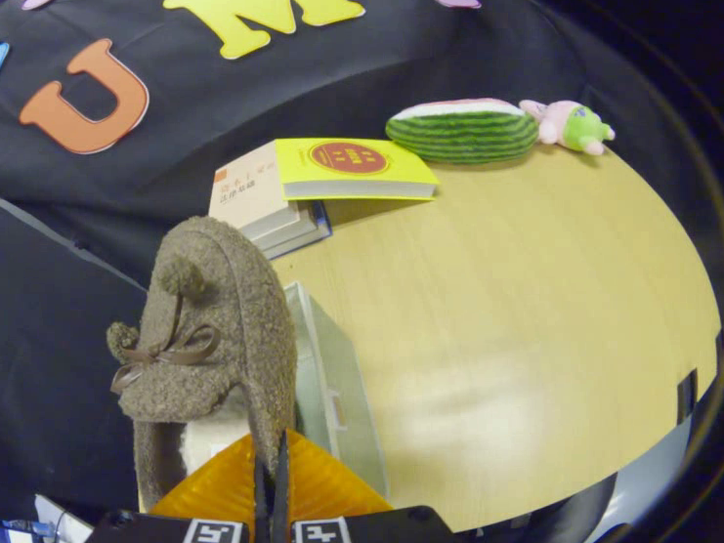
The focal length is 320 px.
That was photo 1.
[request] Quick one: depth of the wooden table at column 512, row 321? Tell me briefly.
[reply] 15.3 in.
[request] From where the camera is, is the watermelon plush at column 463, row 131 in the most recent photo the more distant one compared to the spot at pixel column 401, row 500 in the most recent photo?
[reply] Yes.
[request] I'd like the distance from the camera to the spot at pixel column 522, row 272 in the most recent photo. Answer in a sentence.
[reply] I'd say 16.7 in.
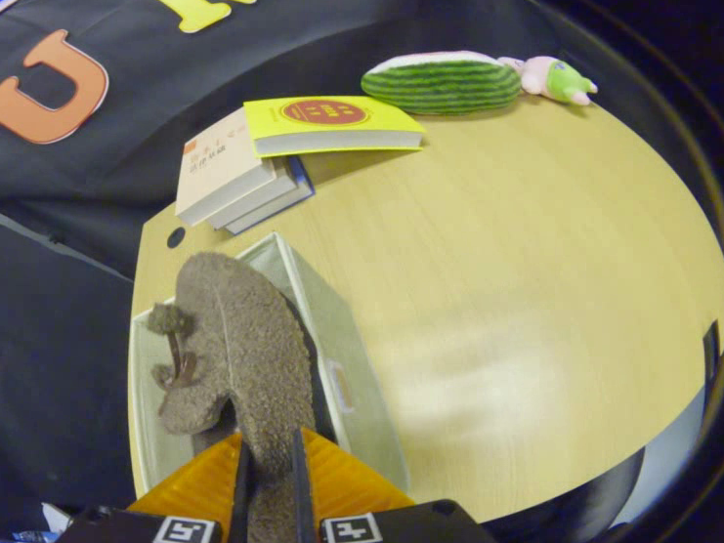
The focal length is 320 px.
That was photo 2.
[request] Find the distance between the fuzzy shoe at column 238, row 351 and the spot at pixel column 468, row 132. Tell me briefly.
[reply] Somewhere around 20.1 in.
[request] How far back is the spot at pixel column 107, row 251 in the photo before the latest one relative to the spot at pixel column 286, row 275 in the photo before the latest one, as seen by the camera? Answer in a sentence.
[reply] The gap is 9.2 in.
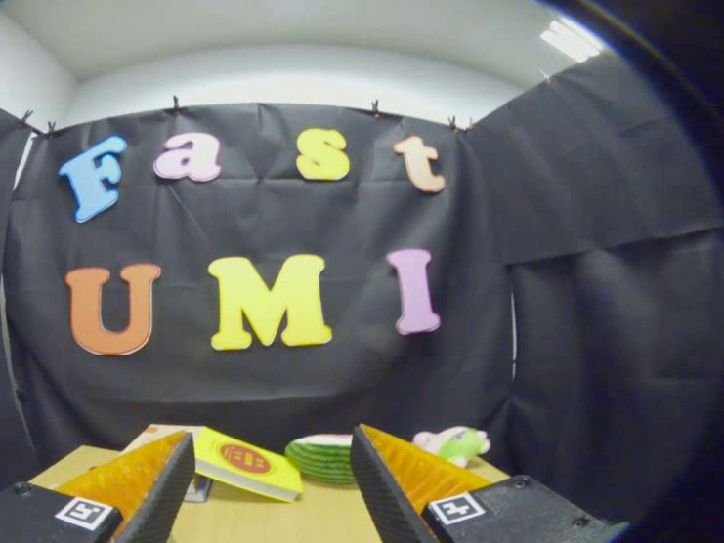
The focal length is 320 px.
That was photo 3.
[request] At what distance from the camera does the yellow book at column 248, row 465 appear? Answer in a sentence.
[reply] That's 20.0 in.
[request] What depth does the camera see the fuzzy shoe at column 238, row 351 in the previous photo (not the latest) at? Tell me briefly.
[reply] 5.6 in, roughly.
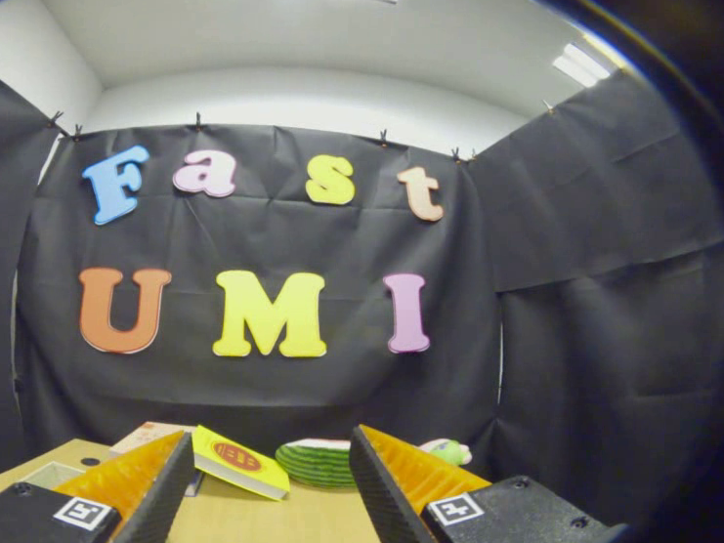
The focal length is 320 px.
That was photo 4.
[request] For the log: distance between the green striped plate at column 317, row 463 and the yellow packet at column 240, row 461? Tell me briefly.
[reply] Straight line: 6.9 in.
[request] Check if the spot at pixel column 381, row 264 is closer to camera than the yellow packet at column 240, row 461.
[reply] No.
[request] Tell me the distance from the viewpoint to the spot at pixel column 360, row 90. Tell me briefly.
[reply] Around 60.2 in.
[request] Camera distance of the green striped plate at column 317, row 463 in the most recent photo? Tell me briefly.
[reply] 23.5 in, roughly.
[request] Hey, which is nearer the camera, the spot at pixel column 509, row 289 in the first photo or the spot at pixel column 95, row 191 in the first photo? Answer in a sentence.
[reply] The closer one is the spot at pixel column 509, row 289 in the first photo.
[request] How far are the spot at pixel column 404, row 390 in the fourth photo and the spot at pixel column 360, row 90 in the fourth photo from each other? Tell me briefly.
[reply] Approximately 66.4 in.
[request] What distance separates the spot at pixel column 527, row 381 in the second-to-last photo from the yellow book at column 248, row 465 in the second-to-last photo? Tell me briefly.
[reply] Roughly 40.5 in in a straight line.
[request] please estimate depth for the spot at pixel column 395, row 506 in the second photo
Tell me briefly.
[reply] Approximately 2.9 in.
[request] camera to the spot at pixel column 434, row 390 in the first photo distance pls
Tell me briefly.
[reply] Estimated at 14.6 in.
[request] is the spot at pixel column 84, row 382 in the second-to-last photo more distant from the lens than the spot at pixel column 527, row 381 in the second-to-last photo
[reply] No.
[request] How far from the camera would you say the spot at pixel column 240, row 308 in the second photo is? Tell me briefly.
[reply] About 6.3 in from the camera.
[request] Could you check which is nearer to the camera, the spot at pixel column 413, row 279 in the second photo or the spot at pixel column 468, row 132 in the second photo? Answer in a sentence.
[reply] The nearer one is the spot at pixel column 413, row 279 in the second photo.
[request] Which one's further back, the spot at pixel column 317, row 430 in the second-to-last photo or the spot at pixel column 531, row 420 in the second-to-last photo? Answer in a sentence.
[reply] The spot at pixel column 531, row 420 in the second-to-last photo, it's more distant.
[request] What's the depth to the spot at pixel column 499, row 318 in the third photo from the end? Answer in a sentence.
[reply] The camera is 13.1 in from the spot at pixel column 499, row 318 in the third photo from the end.
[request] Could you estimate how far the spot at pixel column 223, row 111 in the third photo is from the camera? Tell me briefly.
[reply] Approximately 38.5 in.
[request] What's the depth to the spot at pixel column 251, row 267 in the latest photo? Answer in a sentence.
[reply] I'd say 38.3 in.
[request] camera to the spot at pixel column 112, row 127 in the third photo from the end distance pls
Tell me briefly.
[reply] Maybe 19.2 in.
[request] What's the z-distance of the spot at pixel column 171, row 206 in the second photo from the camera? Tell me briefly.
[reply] Maybe 25.3 in.
